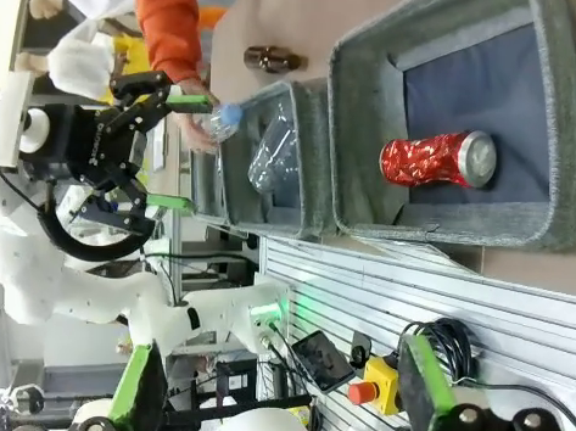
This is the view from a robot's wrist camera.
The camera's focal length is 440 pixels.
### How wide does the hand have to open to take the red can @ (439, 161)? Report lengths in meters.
Around 0.046 meters.

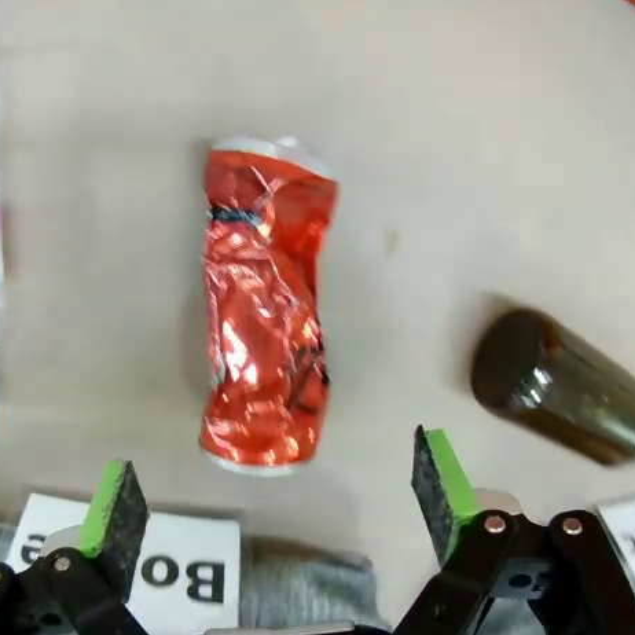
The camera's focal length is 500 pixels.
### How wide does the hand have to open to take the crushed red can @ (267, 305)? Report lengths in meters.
Around 0.042 meters.

